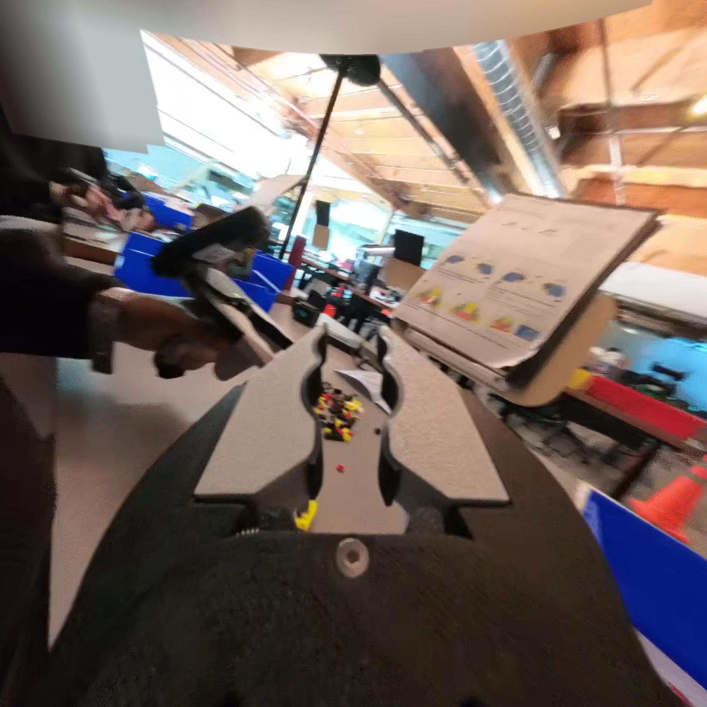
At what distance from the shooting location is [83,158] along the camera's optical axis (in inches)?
37.52

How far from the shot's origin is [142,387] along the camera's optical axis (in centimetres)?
34.8

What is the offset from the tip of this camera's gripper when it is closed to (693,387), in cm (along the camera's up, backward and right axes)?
(-47.7, -392.4, 467.9)

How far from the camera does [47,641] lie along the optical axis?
5.74 inches

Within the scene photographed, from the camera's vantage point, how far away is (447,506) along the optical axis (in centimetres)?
6.3

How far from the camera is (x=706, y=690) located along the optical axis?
24.5 centimetres

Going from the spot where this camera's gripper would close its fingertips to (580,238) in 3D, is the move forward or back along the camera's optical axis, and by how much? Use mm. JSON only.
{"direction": "forward", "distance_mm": 410}

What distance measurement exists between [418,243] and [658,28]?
2495 mm

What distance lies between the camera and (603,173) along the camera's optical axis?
393.7 cm

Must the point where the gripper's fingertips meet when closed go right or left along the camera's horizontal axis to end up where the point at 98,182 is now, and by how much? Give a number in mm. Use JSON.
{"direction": "left", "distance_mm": 794}

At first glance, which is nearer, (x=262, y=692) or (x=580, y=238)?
(x=262, y=692)

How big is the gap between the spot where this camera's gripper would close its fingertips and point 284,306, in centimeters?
91.4

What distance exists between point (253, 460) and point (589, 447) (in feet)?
14.04

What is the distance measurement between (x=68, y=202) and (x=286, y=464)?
1238 millimetres

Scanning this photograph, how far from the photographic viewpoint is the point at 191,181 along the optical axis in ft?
12.63

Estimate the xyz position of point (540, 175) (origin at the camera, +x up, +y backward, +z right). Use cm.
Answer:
(198.4, -331.2, 208.6)

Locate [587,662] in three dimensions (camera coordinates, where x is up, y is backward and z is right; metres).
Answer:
(-0.041, -0.040, 0.031)

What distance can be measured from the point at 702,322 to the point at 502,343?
6051 millimetres

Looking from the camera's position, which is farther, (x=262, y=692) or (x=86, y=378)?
(x=86, y=378)

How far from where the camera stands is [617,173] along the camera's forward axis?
337.8cm

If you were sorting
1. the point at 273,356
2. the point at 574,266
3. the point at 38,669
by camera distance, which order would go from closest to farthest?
the point at 38,669 < the point at 273,356 < the point at 574,266

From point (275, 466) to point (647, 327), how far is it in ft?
21.87

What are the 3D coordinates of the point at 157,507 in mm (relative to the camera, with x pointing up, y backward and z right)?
(-32, -61, -40)

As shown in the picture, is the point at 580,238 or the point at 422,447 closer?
the point at 422,447

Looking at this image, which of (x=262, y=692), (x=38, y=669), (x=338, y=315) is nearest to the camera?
(x=262, y=692)

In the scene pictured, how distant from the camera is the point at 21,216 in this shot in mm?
834

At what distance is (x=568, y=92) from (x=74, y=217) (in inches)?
154.49
